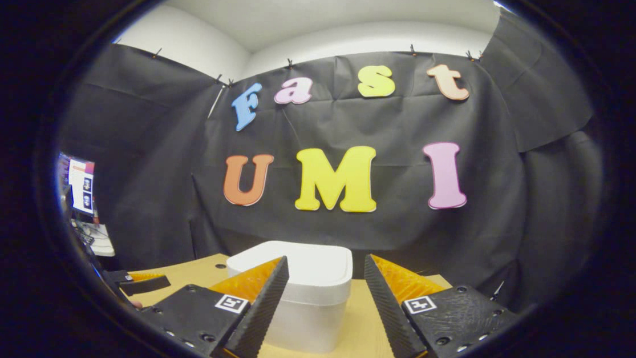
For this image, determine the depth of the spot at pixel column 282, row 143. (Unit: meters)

About 0.887 m

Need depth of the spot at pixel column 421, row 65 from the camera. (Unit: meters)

About 0.706 m

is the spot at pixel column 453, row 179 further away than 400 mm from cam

Yes

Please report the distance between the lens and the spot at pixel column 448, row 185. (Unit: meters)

About 0.571 m

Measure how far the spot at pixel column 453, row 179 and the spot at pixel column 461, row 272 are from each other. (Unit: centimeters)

About 49.0 cm

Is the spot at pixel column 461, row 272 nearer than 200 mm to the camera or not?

No

